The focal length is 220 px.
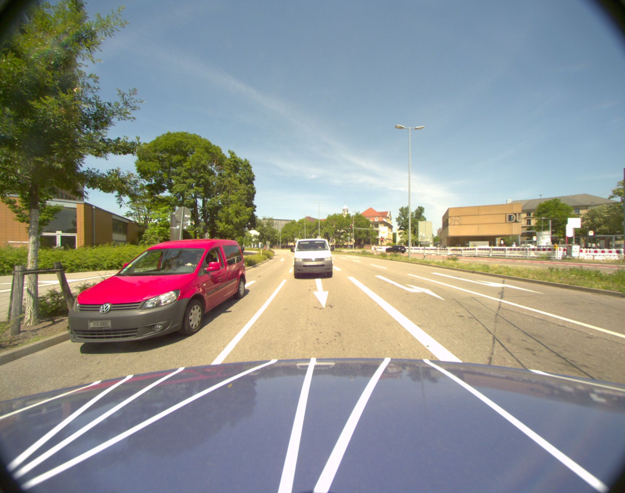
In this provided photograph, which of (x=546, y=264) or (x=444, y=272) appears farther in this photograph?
(x=546, y=264)

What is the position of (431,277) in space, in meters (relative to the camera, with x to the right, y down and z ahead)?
(5.65, 1.39, 10.52)

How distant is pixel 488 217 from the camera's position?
33.9 metres

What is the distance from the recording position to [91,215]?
19.1 meters

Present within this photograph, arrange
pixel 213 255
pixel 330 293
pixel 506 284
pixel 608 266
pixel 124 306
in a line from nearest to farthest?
pixel 124 306 < pixel 213 255 < pixel 330 293 < pixel 506 284 < pixel 608 266

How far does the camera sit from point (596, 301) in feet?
19.1

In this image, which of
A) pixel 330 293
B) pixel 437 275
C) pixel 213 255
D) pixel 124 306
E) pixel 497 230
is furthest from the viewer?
pixel 497 230

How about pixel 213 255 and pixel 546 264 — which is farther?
pixel 546 264

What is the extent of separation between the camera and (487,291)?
7.39m

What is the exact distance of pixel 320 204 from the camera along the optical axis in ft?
177

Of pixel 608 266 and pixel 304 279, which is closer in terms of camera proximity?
pixel 304 279

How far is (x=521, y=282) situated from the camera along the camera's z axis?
8.14 m

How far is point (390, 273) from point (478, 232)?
30868mm

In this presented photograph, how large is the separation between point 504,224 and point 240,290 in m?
40.9

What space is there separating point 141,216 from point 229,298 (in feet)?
230

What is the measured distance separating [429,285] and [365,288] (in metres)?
2.59

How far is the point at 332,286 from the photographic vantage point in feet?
29.6

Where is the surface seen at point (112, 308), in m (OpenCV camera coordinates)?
(-2.99, 0.88, 3.26)

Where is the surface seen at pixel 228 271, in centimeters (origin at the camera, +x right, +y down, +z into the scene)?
(-222, 59, 572)

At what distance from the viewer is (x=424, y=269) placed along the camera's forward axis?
44.8 feet

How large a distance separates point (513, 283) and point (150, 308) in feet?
37.3

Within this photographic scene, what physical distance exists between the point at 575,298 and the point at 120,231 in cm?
3701

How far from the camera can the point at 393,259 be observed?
67.0 feet
